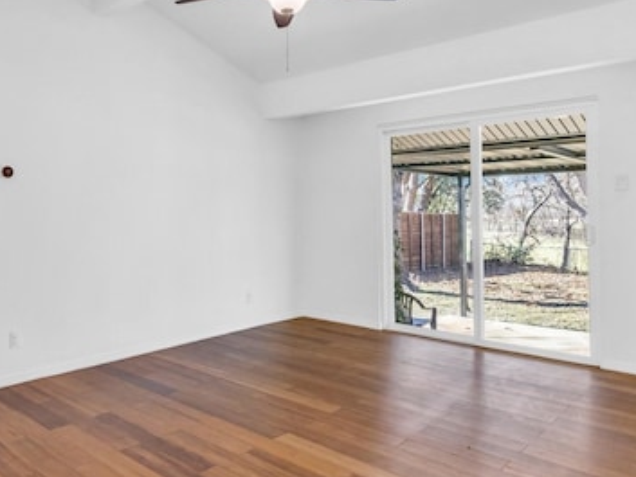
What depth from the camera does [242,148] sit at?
234 inches

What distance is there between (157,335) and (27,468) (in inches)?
92.8

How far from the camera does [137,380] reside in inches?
163

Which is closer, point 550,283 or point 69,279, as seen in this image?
point 69,279

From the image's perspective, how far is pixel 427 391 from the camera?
13.7ft

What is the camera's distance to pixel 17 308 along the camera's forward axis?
153 inches

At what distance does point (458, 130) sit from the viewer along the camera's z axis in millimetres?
5660

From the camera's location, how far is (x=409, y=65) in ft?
16.6

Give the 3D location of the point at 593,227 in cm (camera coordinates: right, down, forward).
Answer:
(216, -11, 491)

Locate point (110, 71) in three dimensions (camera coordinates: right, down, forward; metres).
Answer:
(-1.77, -1.43, 4.47)

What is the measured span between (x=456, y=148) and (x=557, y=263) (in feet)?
4.52

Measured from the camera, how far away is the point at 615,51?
4196 mm

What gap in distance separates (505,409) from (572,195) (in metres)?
2.09

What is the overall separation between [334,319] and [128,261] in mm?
2620

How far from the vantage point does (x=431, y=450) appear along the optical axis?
10.5 feet

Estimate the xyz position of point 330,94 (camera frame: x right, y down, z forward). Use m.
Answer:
(0.11, -1.45, 5.59)

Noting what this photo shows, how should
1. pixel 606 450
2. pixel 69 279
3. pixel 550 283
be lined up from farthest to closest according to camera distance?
pixel 550 283 → pixel 69 279 → pixel 606 450

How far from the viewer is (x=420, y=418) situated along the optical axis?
12.0 ft

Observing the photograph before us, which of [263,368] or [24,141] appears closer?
[24,141]

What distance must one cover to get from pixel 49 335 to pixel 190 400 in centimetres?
130

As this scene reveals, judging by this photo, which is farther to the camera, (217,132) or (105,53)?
(217,132)

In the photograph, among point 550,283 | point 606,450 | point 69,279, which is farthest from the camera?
point 550,283

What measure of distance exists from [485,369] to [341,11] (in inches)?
123
